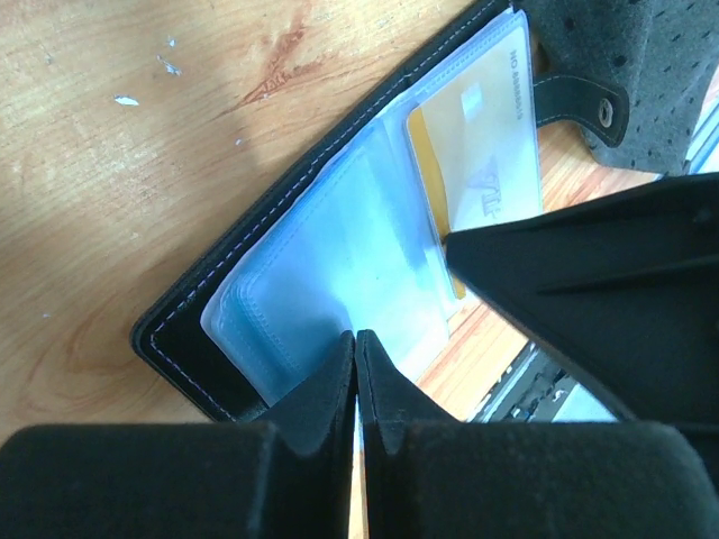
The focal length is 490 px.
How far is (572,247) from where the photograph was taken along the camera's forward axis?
14.1 centimetres

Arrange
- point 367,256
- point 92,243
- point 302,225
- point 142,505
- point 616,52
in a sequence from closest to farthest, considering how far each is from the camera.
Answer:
point 142,505 → point 92,243 → point 302,225 → point 367,256 → point 616,52

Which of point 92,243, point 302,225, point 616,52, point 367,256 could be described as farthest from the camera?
point 616,52

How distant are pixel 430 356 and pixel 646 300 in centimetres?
8.8

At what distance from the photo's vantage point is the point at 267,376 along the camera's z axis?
0.409 feet

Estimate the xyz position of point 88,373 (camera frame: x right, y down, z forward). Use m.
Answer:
(-0.057, 0.022, 0.101)

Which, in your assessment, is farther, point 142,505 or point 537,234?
point 537,234

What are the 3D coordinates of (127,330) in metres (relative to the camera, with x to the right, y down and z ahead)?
(-0.050, 0.013, 0.105)

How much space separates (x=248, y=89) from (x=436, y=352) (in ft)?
0.427

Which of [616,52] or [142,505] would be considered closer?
[142,505]

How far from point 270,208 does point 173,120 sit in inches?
1.13

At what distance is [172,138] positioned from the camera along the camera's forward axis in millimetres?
99

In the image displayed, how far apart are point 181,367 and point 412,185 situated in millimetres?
82

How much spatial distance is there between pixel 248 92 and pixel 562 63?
12.9 cm

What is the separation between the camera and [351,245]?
135mm

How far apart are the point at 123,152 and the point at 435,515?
8.8cm

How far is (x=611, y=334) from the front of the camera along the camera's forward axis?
12.6 cm

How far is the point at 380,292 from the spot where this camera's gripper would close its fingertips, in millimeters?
15

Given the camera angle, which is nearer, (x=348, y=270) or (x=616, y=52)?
(x=348, y=270)

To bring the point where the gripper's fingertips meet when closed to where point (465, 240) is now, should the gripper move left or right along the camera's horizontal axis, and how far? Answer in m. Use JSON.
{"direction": "right", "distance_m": 0.036}

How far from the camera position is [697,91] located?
0.320 metres

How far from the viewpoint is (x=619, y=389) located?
0.118 meters

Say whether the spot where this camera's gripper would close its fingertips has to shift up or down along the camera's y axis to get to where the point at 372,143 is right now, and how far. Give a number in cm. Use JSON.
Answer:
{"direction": "up", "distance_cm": 5.4}

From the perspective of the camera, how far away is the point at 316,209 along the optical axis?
0.399ft

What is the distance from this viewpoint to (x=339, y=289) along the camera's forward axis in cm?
13.7

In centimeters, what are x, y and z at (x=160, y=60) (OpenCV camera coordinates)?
(-3.8, -4.0, 9.2)

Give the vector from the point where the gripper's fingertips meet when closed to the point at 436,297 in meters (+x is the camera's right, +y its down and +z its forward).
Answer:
(0.029, -0.010, 0.029)
